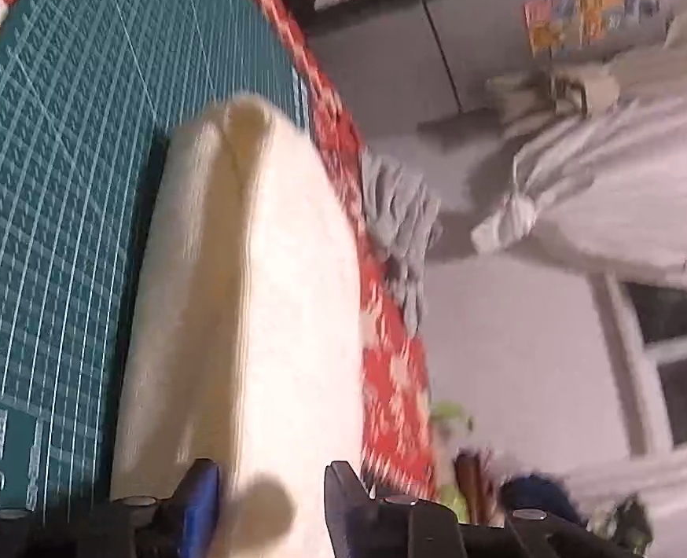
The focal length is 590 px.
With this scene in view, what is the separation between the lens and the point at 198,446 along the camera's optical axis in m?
0.16

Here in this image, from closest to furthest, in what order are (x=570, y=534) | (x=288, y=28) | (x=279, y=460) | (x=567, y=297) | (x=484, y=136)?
(x=570, y=534)
(x=279, y=460)
(x=288, y=28)
(x=567, y=297)
(x=484, y=136)

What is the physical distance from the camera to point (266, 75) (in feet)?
1.41

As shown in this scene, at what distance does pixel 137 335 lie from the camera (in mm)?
190

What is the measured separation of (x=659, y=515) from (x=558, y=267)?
2.569 ft

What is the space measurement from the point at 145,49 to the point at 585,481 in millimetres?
1367

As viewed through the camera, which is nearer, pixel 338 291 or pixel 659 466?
pixel 338 291

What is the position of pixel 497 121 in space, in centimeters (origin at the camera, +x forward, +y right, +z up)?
(199.5, 55.4, 56.7)

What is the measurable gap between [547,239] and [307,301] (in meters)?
1.59

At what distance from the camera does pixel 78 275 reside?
0.18m

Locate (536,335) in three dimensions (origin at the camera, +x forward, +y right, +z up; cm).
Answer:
(163.2, 56.2, -15.2)

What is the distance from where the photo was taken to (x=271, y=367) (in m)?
0.19

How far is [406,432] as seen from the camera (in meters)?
0.57

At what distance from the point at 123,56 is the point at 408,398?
46.6 cm

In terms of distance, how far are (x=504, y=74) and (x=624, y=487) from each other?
1.32 metres

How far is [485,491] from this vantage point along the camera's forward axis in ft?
3.71

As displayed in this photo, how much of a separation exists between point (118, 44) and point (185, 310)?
0.13 meters

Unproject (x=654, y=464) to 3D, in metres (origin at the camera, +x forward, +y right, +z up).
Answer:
(1.241, 0.777, -0.426)

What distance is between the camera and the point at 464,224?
1873 mm

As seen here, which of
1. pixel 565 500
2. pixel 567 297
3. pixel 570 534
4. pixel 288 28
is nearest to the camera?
pixel 570 534

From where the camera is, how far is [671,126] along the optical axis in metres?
1.65

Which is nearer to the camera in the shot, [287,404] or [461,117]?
[287,404]

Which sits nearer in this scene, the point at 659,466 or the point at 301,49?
the point at 301,49
